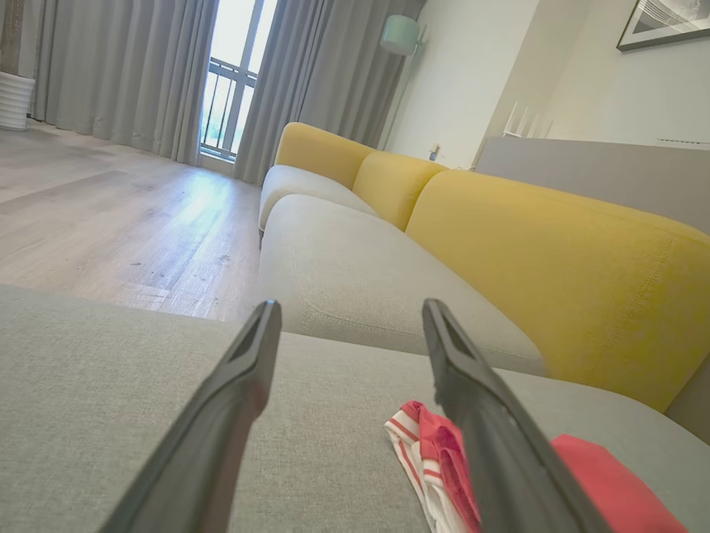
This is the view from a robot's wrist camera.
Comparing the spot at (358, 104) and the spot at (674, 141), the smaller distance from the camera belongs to the spot at (674, 141).
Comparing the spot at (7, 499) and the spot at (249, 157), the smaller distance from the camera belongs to the spot at (7, 499).
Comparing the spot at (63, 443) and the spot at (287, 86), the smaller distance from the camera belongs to the spot at (63, 443).
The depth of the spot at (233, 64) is 3.3 metres.
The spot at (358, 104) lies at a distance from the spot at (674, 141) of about 2.8 metres.
